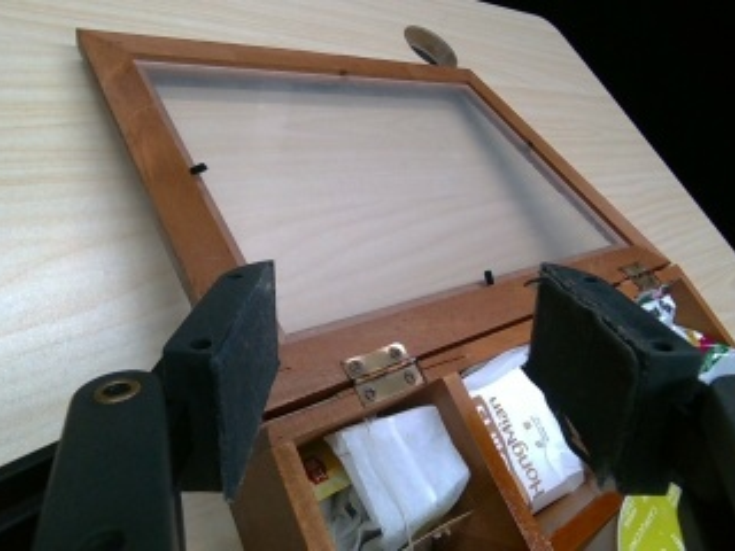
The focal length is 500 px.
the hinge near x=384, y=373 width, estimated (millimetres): 15
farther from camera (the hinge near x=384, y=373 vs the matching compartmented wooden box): matching compartmented wooden box
